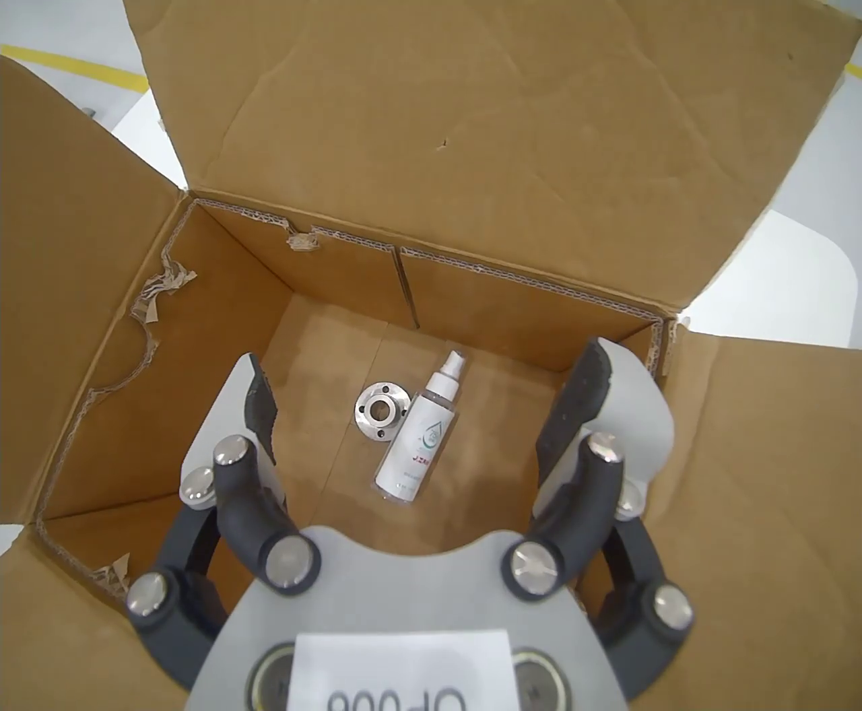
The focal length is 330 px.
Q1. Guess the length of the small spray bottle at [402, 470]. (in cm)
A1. 13.0

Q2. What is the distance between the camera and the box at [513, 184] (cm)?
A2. 14.3

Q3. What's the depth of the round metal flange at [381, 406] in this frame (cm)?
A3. 30.9

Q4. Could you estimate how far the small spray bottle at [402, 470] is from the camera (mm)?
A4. 256

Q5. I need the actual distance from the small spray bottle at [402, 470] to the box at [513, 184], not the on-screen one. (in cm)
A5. 21.3

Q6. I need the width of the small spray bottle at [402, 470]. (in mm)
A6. 36

